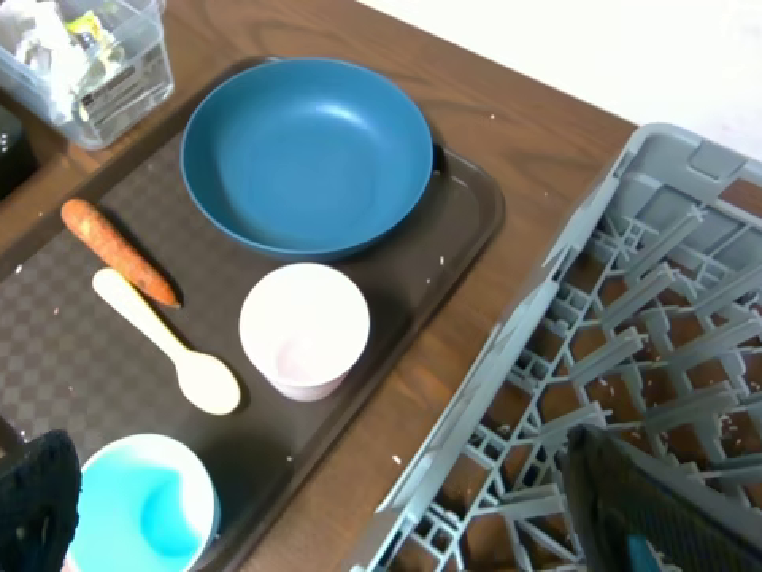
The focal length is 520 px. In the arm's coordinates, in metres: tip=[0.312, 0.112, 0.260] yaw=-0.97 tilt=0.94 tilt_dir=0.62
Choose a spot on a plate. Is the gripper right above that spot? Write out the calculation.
Plate: pixel (304, 151)
Where the gripper would land: (318, 541)
Error right in the picture ≈ -0.014 m
Error up in the picture ≈ 0.314 m
Picture right, in the arm's axes = (cos(yaw), sin(yaw)) = (cos(-0.97), sin(-0.97)) = (0.565, -0.825)
Picture up, in the arm's axes = (-sin(yaw), cos(yaw)) = (0.825, 0.565)
Move = error right × picture right + error up × picture up = -0.014 × (0.565, -0.825) + 0.314 × (0.825, 0.565) = (0.251, 0.189) m
New position = tip + move = (0.312, 0.112) + (0.251, 0.189) = (0.563, 0.301) m
Length of the move = √(0.251² + 0.189²) = 0.314 m
Lined up (within 0.02 m)? 0.314 ≥ 0.02, so no
